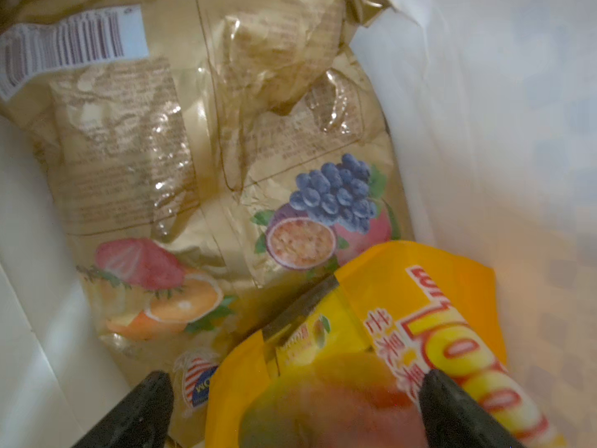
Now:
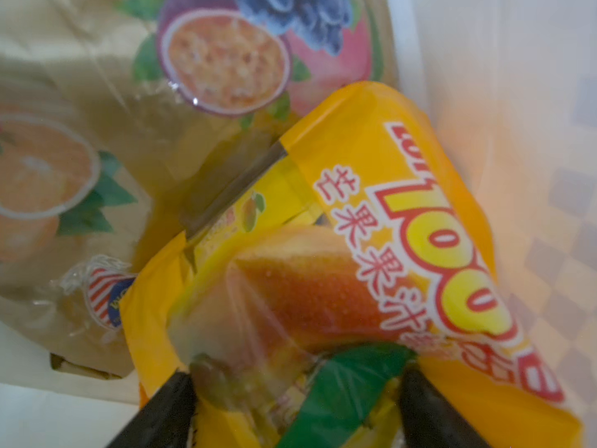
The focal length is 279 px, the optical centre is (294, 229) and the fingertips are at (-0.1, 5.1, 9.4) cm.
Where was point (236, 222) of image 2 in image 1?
[309, 337]
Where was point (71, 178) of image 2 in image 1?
[200, 309]
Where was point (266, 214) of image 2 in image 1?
[332, 336]
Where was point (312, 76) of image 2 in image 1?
[350, 245]
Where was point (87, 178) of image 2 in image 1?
[209, 308]
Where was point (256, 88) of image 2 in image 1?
[316, 254]
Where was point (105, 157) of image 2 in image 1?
[225, 297]
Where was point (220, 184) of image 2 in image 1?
[289, 299]
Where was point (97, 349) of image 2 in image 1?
[178, 422]
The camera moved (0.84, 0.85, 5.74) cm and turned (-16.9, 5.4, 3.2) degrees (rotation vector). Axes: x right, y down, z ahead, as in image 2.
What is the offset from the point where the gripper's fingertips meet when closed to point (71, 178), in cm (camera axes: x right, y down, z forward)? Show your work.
In image 1: (200, 309)
Lens distortion: small
Corrected for the turn = (200, 309) rotated by (16.9, -5.4, -3.2) degrees = (177, 232)
Disparity in x = 177 - 71 = 106 px
Pixels from centre = 177 - 294 = -117 px
Depth = (focal length * move right - pixels from centre * move ahead) / disparity = (279 * 0.84 - (-117) * 5.74) / 106 = (234.36 - (-671.58)) / 106 = 905.94 / 106 = 8.5 cm
Right of the camera = (x - centre x) * depth / focal length = (71 - 294) * 8.5 / 279 = -6.8 cm
Down from the camera = (y - centre y) * depth / focal length = (178 - 229) * 8.5 / 279 = -1.6 cm
From the fingertips = (right, down, depth) - fingertips = (-6.8, -1.6, 8.5) - (-0.1, 5.1, 9.4) = (-6.7, -6.7, -0.9) cm
Between the fingers? no
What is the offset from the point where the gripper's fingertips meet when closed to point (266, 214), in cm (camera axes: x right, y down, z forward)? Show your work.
In image 1: (332, 336)
Lens distortion: small, but non-square pixels can throw off triangulation
Estimated depth ≈ 7.8 cm
Right of the camera = (x - centre x) * depth / focal length = (266 - 294) * 7.8 / 279 = -0.8 cm
Down from the camera = (y - centre y) * depth / focal length = (214 - 229) * 7.8 / 279 = -0.4 cm
From the fingertips = (right, down, depth) - fingertips = (-0.8, -0.4, 7.8) - (-0.1, 5.1, 9.4) = (-0.7, -5.5, -1.6) cm
Between the fingers? no
